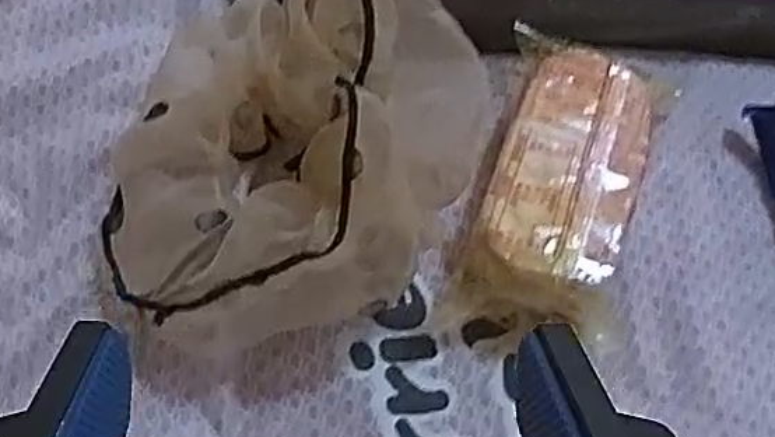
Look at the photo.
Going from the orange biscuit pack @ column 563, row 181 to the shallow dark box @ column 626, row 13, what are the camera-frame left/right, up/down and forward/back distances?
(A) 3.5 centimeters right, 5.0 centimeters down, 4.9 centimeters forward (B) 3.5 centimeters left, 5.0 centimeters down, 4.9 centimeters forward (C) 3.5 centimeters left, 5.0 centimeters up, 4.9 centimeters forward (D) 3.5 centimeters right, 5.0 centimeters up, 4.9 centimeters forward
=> D
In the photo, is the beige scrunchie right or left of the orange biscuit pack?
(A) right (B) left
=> B
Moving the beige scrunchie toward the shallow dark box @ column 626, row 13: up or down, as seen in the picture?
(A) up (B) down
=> A
